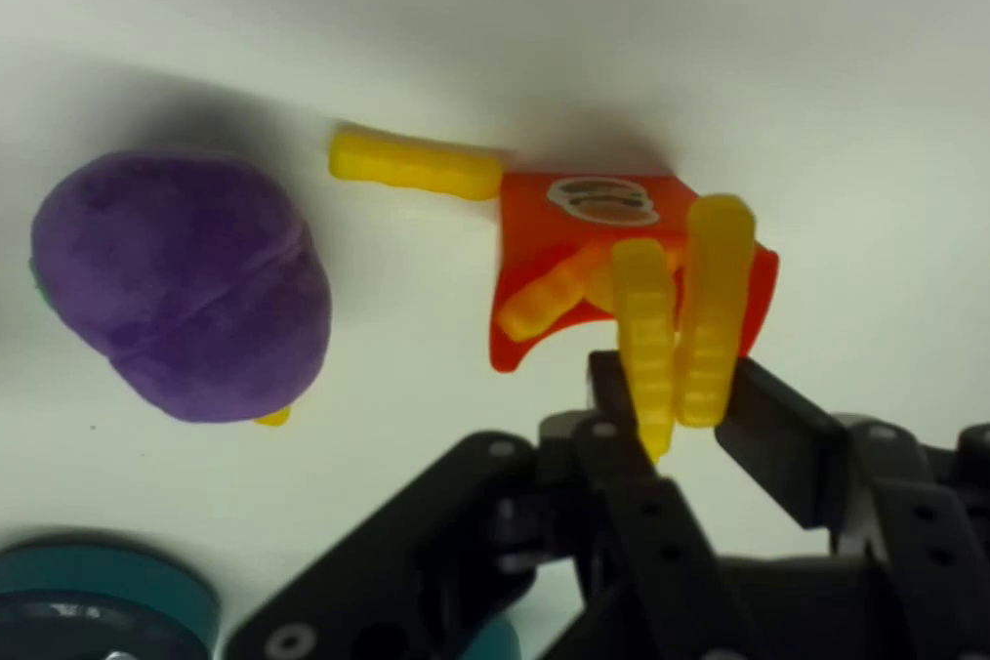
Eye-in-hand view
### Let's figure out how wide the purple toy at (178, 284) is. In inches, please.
3.2 in

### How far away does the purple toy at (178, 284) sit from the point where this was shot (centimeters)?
18.0 cm

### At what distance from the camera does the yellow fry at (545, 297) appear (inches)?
7.8 in

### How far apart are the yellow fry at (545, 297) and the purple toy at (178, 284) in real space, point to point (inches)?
3.7 in

